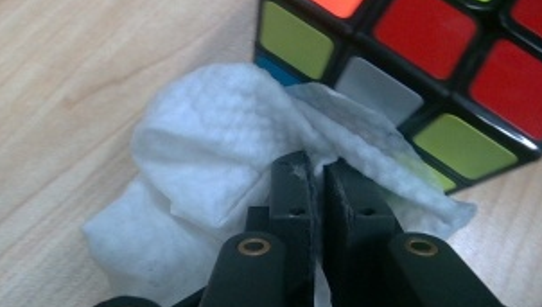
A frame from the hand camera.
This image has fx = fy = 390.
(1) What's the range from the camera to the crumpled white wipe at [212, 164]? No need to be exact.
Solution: 9 centimeters
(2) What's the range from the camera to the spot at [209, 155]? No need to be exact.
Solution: 9 centimeters
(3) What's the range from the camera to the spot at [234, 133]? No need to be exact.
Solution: 9 centimeters
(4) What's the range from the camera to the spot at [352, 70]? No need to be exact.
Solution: 8 centimeters
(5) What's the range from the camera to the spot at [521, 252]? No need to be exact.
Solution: 11 centimeters
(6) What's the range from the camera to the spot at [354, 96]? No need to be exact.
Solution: 8 centimeters
